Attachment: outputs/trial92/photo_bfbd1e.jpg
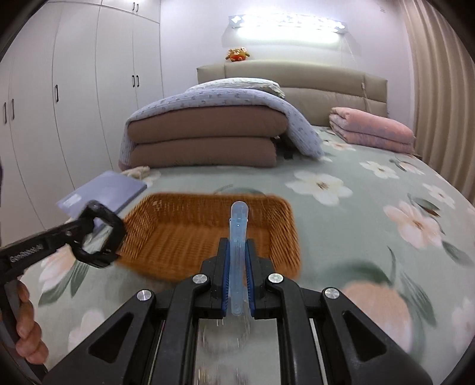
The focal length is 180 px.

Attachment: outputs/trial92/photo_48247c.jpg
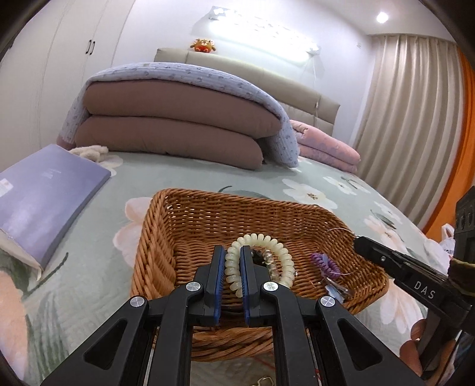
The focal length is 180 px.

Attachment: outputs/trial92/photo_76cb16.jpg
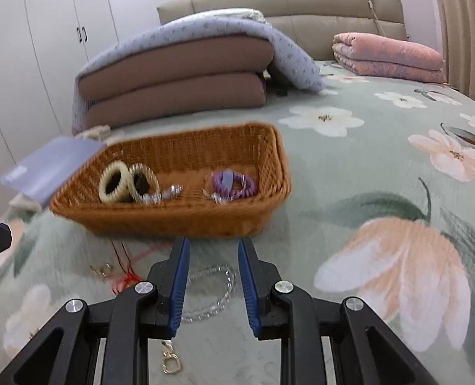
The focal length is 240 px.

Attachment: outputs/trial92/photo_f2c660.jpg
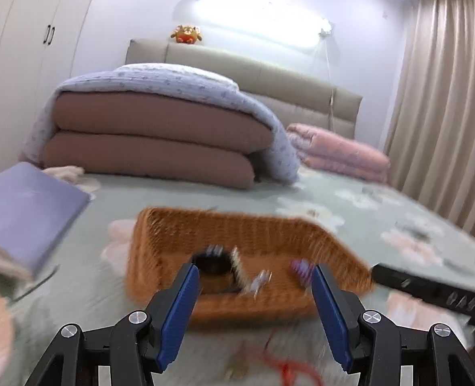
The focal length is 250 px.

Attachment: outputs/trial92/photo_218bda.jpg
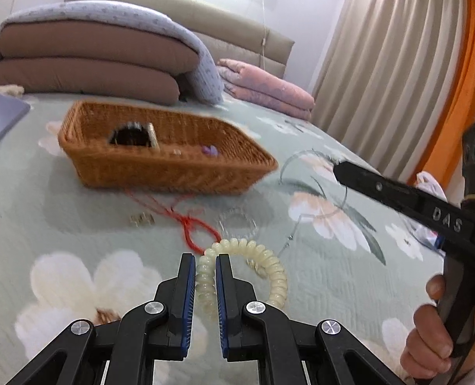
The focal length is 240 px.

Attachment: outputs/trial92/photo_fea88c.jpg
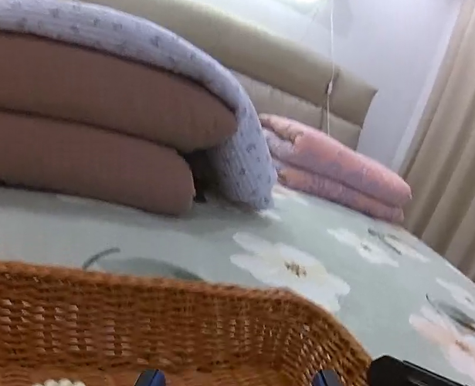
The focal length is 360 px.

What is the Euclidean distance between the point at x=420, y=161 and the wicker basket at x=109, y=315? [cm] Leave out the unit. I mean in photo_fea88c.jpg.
228.2
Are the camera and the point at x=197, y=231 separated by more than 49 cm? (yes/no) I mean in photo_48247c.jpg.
no
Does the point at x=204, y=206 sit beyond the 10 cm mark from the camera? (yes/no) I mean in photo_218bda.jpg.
yes
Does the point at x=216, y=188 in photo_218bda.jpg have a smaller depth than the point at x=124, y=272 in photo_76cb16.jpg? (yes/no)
no
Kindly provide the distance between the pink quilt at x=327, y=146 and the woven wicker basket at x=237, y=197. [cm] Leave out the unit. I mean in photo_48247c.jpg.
118.0
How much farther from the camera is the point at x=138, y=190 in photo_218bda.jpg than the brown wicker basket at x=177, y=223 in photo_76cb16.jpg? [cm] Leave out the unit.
5.8
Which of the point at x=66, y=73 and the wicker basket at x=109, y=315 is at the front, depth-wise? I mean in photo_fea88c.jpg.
wicker basket at x=109, y=315
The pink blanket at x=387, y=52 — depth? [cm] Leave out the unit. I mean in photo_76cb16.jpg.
83.2
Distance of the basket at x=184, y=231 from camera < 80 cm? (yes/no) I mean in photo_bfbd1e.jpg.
yes
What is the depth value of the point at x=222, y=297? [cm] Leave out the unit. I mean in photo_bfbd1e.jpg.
7.1
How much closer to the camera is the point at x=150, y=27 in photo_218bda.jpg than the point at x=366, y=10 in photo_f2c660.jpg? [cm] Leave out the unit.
114.8
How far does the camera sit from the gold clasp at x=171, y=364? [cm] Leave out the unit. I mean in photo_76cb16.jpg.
14.0
